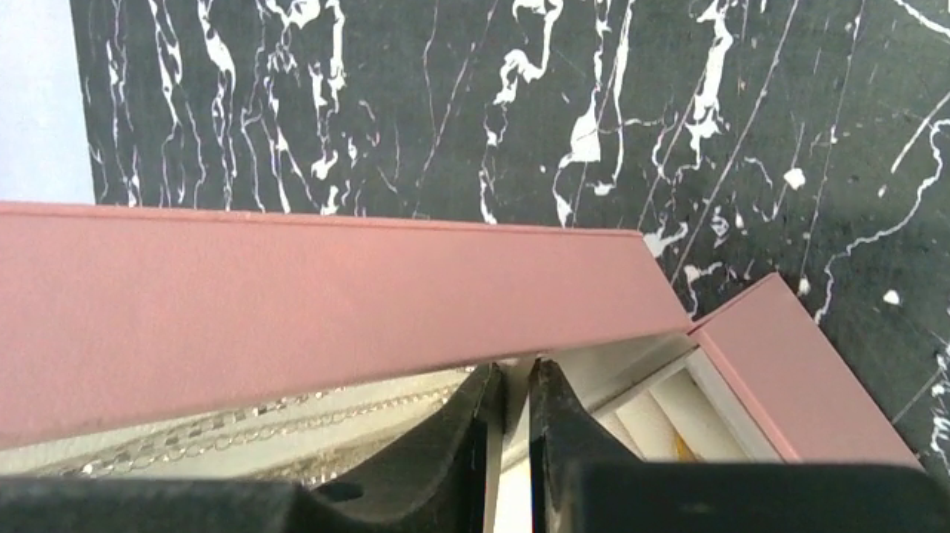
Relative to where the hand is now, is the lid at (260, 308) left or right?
Left!
